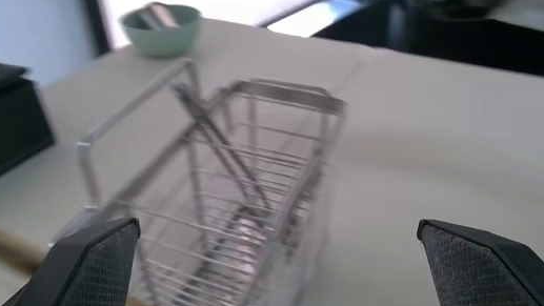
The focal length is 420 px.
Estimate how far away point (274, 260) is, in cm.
18.3
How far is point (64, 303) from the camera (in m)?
0.064
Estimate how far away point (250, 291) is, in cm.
16.2
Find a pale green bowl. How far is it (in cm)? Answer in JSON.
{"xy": [170, 37], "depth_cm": 67.6}
